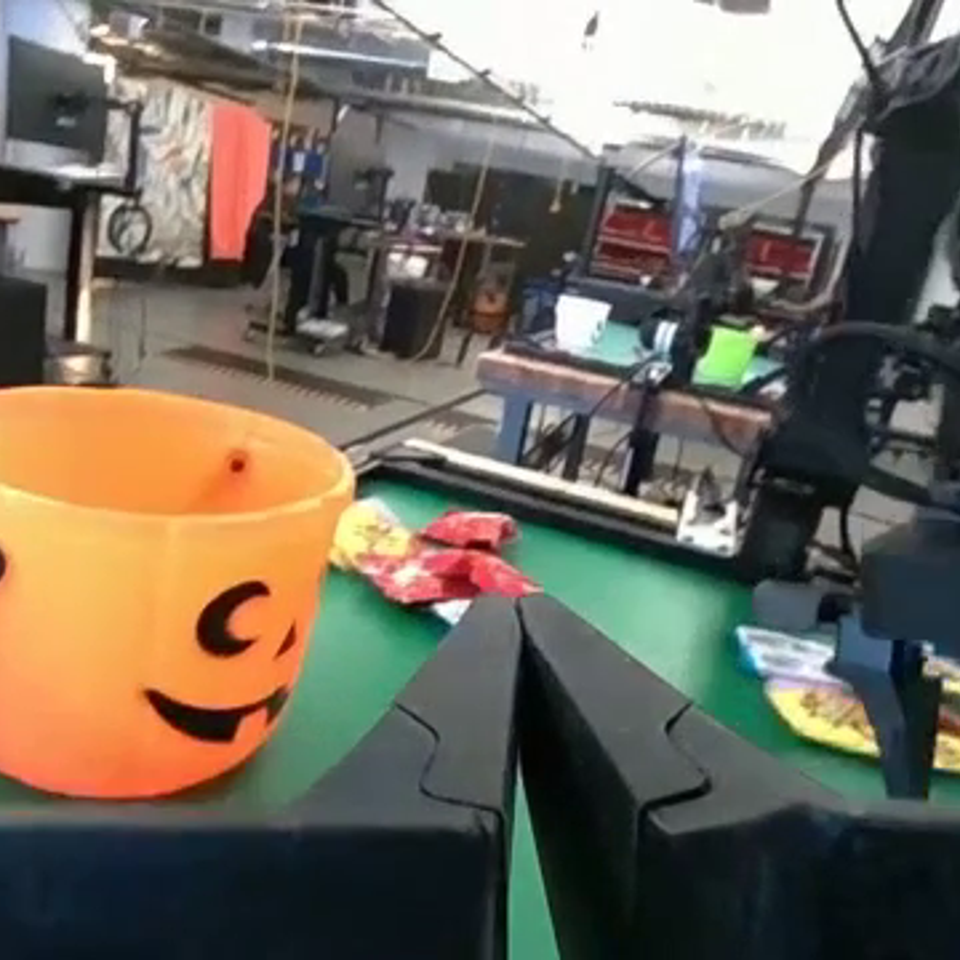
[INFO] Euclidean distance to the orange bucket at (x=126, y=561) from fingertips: 209 millimeters
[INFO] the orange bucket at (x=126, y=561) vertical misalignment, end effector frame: down: 64 millimeters
